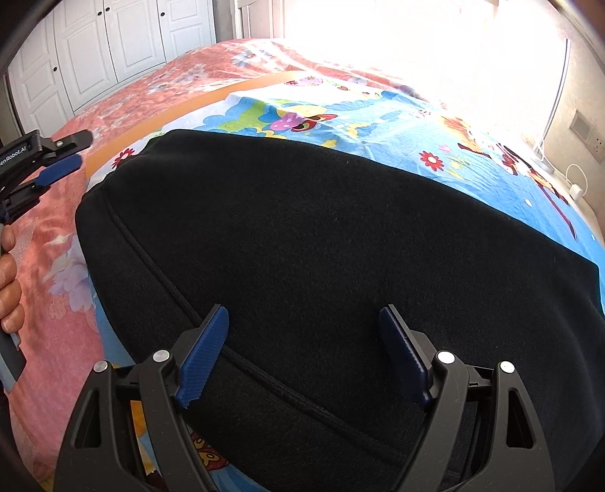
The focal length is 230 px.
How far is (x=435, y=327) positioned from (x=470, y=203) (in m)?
0.104

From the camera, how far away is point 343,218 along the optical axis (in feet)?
0.465

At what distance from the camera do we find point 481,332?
98mm

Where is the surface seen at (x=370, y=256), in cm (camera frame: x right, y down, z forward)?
(3.8, 0.3, 12.8)

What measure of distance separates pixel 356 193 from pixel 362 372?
11.2cm

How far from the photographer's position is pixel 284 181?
0.528 feet

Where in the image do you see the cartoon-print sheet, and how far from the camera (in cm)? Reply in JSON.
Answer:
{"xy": [378, 114], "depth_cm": 32.0}

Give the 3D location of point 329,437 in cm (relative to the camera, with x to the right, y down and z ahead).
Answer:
(1.1, 8.2, 7.8)

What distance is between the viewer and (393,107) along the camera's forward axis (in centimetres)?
34.5

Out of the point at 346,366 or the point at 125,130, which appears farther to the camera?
the point at 125,130

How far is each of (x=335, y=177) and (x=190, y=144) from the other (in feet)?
0.491

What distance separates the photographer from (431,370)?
64 mm

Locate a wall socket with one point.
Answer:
(582,129)

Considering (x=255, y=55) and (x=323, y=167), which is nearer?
(x=323, y=167)

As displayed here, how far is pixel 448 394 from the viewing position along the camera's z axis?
4.9 cm

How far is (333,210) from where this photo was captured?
14.6 centimetres

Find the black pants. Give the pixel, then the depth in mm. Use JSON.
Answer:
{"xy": [321, 246], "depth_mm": 132}

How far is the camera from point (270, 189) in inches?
6.22

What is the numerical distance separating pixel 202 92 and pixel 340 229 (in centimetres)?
55.0

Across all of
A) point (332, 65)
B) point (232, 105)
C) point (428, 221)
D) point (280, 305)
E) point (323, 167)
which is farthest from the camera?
point (332, 65)
